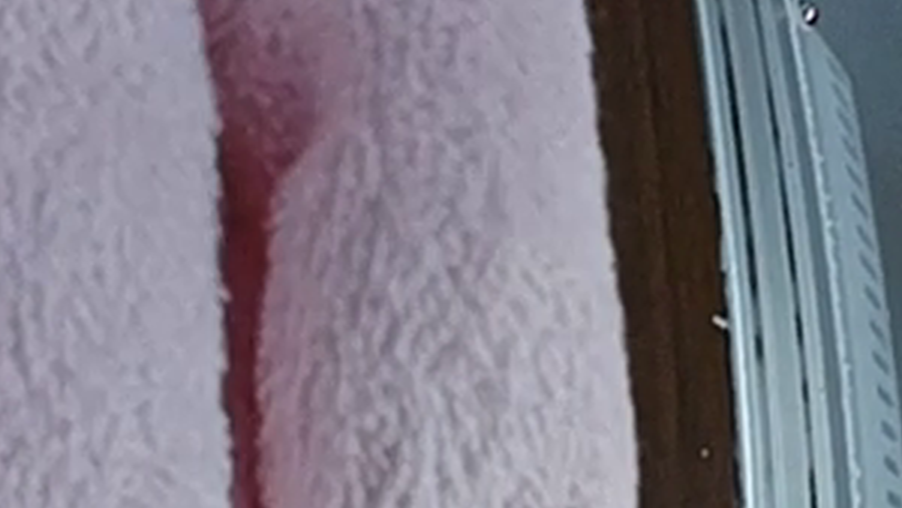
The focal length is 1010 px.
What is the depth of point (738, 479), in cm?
20.3
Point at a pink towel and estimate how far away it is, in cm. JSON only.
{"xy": [416, 178], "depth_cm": 7.7}
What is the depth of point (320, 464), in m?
0.08
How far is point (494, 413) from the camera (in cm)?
8.0
